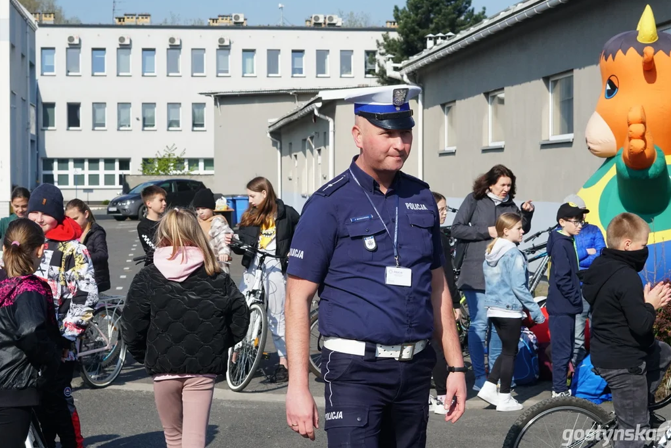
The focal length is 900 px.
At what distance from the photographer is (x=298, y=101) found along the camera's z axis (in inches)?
1540

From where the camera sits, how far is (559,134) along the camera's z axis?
14.8 m

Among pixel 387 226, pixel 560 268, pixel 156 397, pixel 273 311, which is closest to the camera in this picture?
pixel 387 226

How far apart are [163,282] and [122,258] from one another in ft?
59.9

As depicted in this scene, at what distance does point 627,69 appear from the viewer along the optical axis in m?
8.48

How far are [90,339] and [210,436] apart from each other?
225 centimetres

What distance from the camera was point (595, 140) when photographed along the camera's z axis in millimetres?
8775

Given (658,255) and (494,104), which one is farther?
(494,104)

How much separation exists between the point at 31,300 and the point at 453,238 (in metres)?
4.49

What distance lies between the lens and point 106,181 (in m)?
63.6

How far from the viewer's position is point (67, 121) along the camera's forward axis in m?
61.9

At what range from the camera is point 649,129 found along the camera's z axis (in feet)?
27.3

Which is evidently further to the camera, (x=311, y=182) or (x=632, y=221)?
(x=311, y=182)

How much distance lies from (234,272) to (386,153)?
15678 millimetres

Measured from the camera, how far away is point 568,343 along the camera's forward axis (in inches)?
297

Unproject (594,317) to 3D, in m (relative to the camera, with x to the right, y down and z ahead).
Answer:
(1.50, 0.54, 5.20)

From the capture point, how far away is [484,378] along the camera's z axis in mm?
8105

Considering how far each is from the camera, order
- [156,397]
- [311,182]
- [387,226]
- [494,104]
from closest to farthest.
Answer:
[387,226] → [156,397] → [494,104] → [311,182]

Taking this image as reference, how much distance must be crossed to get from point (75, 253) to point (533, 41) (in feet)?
36.2

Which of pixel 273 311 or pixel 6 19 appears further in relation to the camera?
pixel 6 19

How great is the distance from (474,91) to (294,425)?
15.5 meters

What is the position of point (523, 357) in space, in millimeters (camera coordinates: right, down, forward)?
(1741, 1232, 8337)

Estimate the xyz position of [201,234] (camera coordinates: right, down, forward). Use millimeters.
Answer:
(-761, 62, 5117)
